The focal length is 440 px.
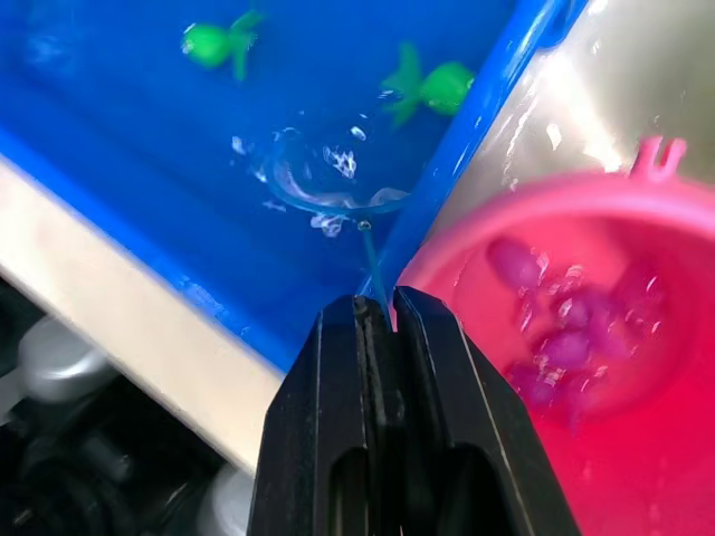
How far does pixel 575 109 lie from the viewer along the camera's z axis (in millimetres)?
166

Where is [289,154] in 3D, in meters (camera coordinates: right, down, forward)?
(-0.029, -0.047, 0.189)

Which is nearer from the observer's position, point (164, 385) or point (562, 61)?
point (562, 61)

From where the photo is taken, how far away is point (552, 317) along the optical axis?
6.70 inches

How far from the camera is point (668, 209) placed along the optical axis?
0.312ft

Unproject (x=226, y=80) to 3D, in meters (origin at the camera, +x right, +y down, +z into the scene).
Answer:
(-0.059, -0.082, 0.195)

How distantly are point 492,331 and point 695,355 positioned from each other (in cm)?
7.0

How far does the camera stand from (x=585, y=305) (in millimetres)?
165

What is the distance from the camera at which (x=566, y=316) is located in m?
0.168

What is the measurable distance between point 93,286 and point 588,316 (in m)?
0.288

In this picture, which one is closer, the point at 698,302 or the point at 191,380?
the point at 698,302

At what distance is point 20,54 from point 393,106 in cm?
20.4

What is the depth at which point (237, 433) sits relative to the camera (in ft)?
0.871

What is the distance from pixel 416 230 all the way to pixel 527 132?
85 millimetres

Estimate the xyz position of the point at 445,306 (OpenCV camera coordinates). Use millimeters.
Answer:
(16, 8, 79)

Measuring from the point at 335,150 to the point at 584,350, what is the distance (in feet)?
0.414

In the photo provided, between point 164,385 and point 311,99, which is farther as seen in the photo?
point 164,385

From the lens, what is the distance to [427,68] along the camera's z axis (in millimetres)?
167

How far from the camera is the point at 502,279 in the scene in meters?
0.171

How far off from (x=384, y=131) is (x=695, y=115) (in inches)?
4.38

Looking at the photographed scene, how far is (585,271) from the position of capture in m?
0.163
